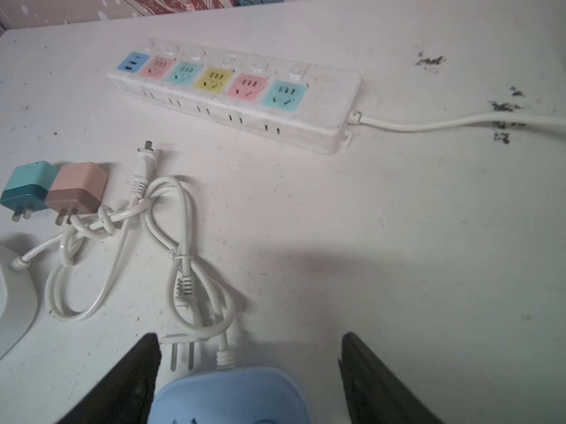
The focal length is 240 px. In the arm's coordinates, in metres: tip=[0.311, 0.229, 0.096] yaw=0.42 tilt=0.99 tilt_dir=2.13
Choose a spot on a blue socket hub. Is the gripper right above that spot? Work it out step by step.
Blue socket hub: pixel (230, 396)
Going straight down, the gripper lands at: (272, 347)
Error right in the picture ≈ -0.021 m
Error up in the picture ≈ -0.022 m
Picture right, in the arm's axes = (cos(yaw), sin(yaw)) = (cos(0.42), sin(0.42)) = (0.913, 0.408)
Picture up, in the arm's axes = (-sin(yaw), cos(yaw)) = (-0.408, 0.913)
Move = error right × picture right + error up × picture up = -0.021 × (0.913, 0.408) + (-0.022) × (-0.408, 0.913) = (-0.010, -0.029) m
New position = tip + move = (0.311, 0.229) + (-0.010, -0.029) = (0.301, 0.200) m
Length of the move = √((-0.010)² + (-0.029)²) = 0.031 m
Lined up (within 0.02 m)? 0.031 ≥ 0.02, so no
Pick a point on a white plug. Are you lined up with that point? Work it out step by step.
White plug: pixel (182, 339)
Going straight down, the gripper lands at: (272, 347)
Error right in the picture ≈ -0.060 m
Error up in the picture ≈ 0.006 m
Picture right, in the arm's axes = (cos(yaw), sin(yaw)) = (cos(0.42), sin(0.42)) = (0.913, 0.408)
Picture up, in the arm's axes = (-sin(yaw), cos(yaw)) = (-0.408, 0.913)
Move = error right × picture right + error up × picture up = -0.060 × (0.913, 0.408) + 0.006 × (-0.408, 0.913) = (-0.057, -0.019) m
New position = tip + move = (0.311, 0.229) + (-0.057, -0.019) = (0.254, 0.210) m
Length of the move = √((-0.057)² + (-0.019)²) = 0.060 m
Lined up (within 0.02 m)? 0.060 ≥ 0.02, so no
